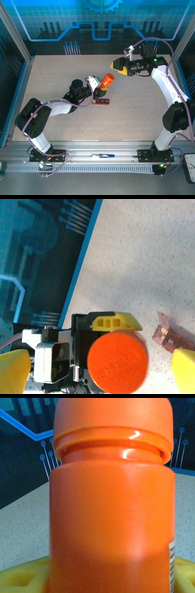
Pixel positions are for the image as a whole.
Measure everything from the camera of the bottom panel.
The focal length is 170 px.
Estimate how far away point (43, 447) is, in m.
0.540
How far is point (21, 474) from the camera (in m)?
0.498
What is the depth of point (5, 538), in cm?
36.9
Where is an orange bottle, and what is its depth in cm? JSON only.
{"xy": [112, 528], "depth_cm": 4.8}
